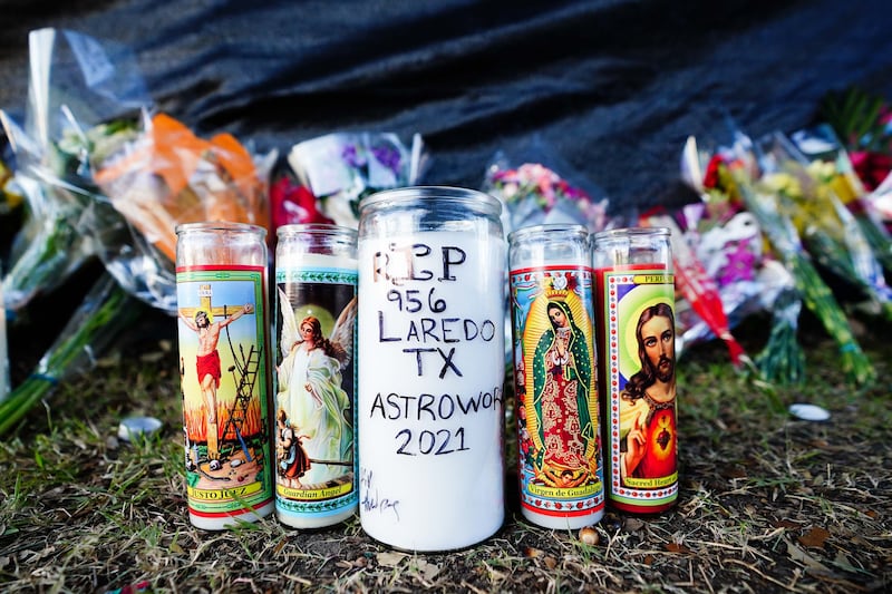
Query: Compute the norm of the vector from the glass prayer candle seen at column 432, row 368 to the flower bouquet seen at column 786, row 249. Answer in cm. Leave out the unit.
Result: 62.2
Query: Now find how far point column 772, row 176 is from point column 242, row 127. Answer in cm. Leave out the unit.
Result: 72.2
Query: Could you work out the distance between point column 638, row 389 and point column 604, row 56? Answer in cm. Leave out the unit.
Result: 62.1
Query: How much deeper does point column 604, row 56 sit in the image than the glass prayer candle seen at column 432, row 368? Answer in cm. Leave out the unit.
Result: 48.2
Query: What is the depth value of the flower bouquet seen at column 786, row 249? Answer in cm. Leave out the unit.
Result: 78.6
